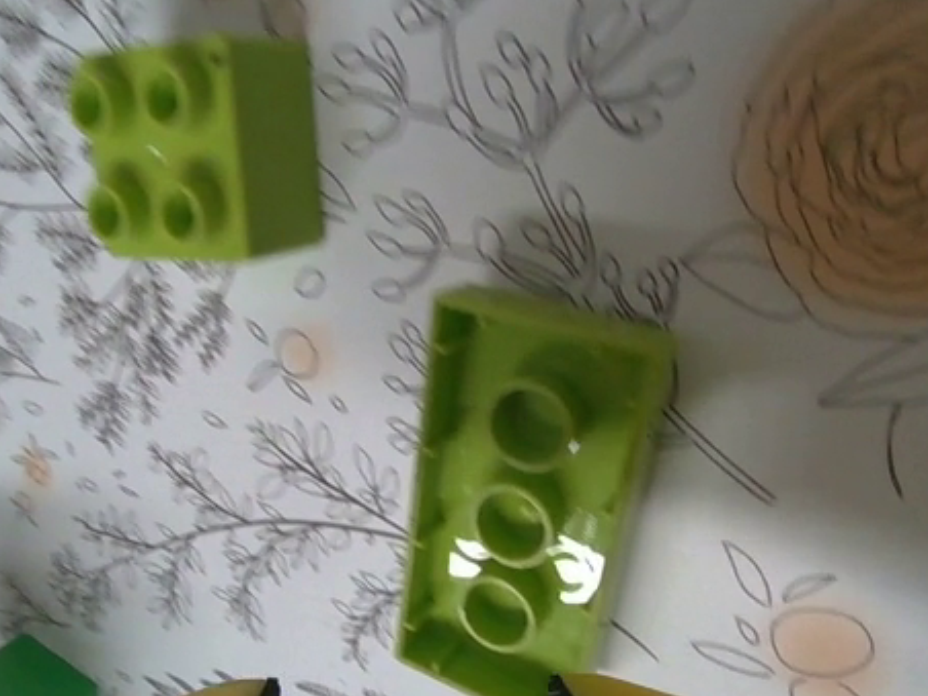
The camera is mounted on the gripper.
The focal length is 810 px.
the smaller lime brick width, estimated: 36 mm.
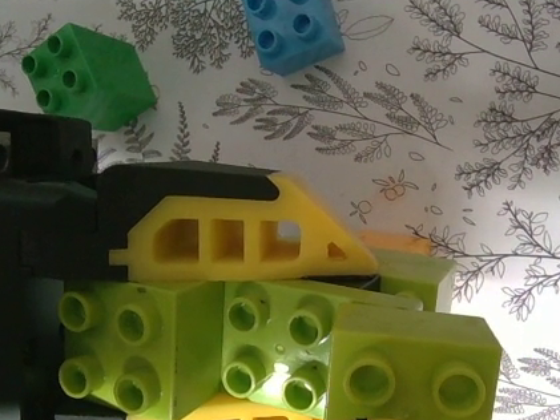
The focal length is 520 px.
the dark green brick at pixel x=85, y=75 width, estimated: 50 mm.
